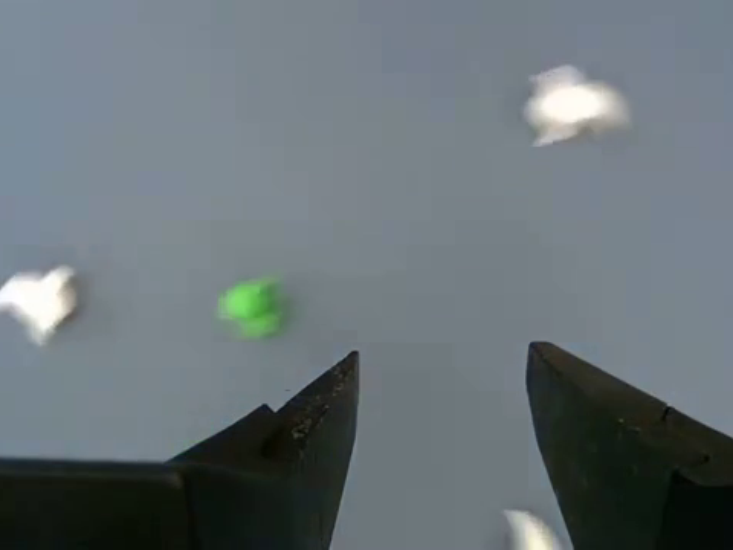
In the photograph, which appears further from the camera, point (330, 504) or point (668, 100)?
point (668, 100)

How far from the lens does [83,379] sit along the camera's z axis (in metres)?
0.190

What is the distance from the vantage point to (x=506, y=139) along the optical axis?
19.5 centimetres

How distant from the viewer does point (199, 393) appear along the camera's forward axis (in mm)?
187

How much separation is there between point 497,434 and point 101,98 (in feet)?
0.671

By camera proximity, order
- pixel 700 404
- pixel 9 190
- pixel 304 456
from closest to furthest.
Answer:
pixel 304 456 < pixel 700 404 < pixel 9 190

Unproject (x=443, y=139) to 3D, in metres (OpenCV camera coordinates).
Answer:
(0.031, -0.054, 0.196)

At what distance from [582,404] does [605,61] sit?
0.172 m

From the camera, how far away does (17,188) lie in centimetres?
20.0

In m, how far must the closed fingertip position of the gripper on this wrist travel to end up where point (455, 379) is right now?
0.080

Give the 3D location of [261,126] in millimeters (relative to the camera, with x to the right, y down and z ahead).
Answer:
(-42, -59, 199)

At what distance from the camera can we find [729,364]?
0.181m

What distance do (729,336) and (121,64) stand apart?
263mm

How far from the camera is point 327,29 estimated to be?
0.667 feet

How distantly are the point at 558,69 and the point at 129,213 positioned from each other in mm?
181

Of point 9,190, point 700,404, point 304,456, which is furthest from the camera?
point 9,190

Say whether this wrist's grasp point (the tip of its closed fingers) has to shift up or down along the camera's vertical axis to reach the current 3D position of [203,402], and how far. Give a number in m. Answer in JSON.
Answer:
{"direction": "down", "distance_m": 0.028}

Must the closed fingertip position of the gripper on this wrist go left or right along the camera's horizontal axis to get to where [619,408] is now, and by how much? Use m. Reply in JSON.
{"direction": "right", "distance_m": 0.024}

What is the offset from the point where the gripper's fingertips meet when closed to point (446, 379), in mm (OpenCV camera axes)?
(16, 19, 75)

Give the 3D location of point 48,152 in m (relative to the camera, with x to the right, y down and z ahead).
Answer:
(-0.127, -0.049, 0.201)

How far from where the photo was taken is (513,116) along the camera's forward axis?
0.641ft

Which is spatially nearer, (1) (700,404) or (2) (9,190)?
(1) (700,404)

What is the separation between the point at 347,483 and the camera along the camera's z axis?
0.181 meters

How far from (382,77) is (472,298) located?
0.315 ft

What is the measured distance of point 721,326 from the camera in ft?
0.599

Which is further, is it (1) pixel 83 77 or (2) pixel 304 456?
(1) pixel 83 77

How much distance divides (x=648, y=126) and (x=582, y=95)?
0.029 m
